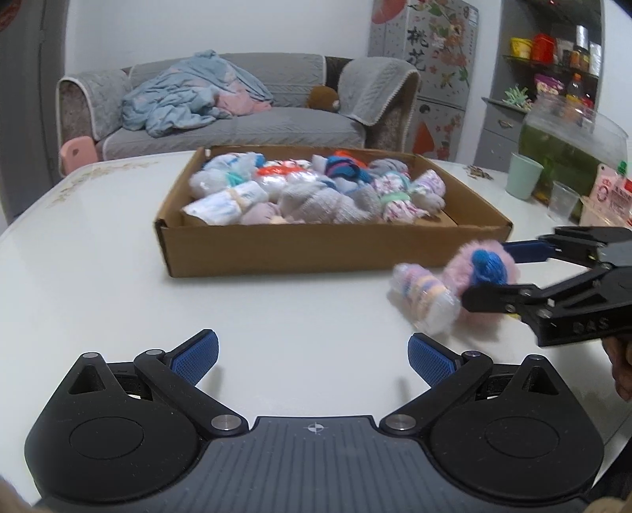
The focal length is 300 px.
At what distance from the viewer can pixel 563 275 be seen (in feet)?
0.874

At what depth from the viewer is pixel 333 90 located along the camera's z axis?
53.64 inches

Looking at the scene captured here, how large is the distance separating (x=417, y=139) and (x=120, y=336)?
5.198 feet

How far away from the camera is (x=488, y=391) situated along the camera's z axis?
7.7cm

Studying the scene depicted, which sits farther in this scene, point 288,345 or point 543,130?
point 543,130

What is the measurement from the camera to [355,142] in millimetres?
1149

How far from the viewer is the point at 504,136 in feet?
3.709

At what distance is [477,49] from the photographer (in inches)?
43.39

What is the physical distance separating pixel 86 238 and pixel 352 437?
1.052 feet

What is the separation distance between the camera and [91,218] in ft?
0.907

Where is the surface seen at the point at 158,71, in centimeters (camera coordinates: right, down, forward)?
(-84.1, -105.6, 116.2)

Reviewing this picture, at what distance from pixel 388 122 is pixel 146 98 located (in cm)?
108.4

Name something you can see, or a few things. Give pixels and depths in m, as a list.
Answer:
- white table [119, 276]: 0.205 m

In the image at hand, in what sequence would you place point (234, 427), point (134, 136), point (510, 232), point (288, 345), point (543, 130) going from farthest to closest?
point (134, 136)
point (543, 130)
point (510, 232)
point (288, 345)
point (234, 427)

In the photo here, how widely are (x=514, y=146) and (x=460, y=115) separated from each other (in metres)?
0.405

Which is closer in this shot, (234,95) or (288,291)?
(288,291)

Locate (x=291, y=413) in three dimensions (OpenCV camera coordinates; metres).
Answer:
(-0.012, 0.074, 0.137)

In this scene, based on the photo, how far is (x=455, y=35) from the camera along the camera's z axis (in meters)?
1.043
